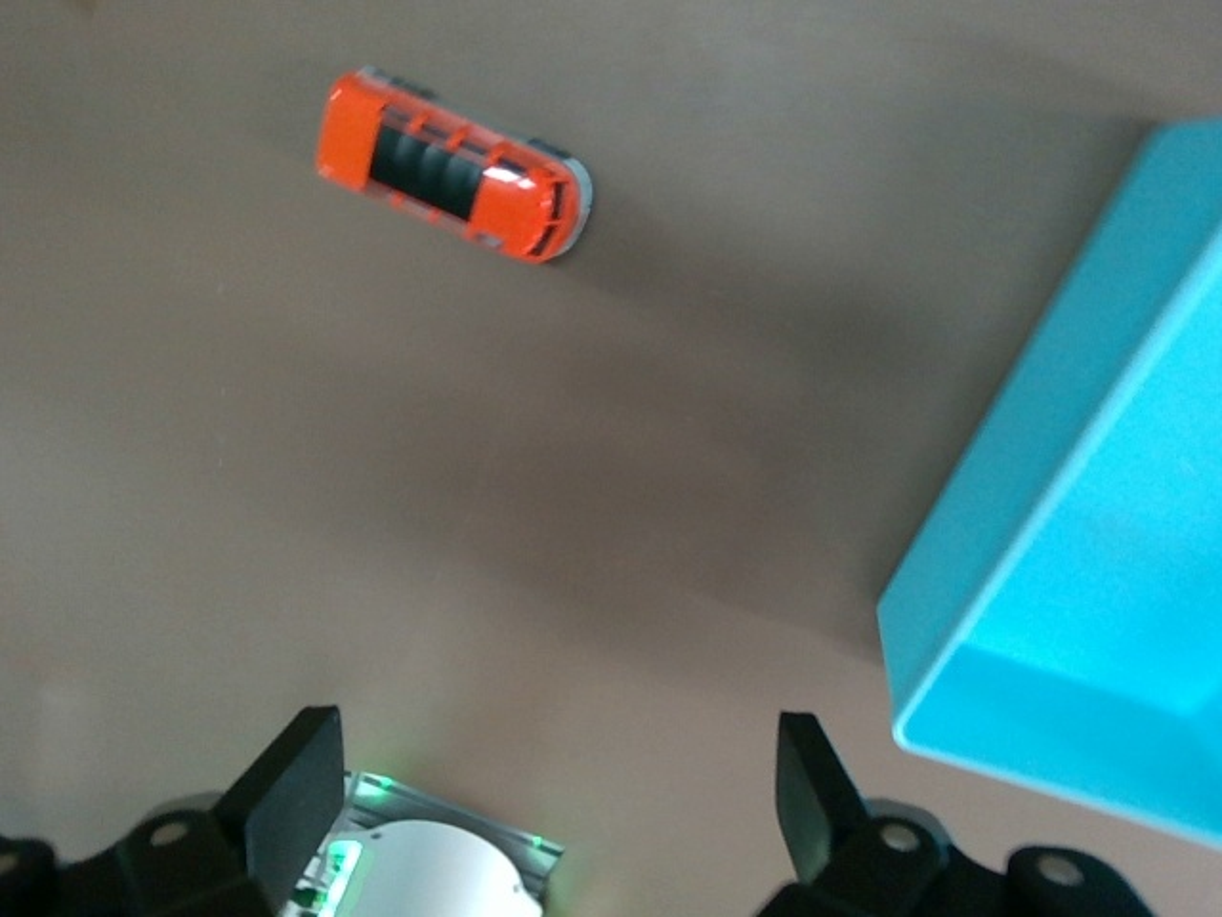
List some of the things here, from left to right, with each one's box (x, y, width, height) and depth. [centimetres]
- orange toy car: [317, 69, 275, 193]; 31.7 cm
- blue plastic bin: [878, 120, 344, 724]; 44.7 cm

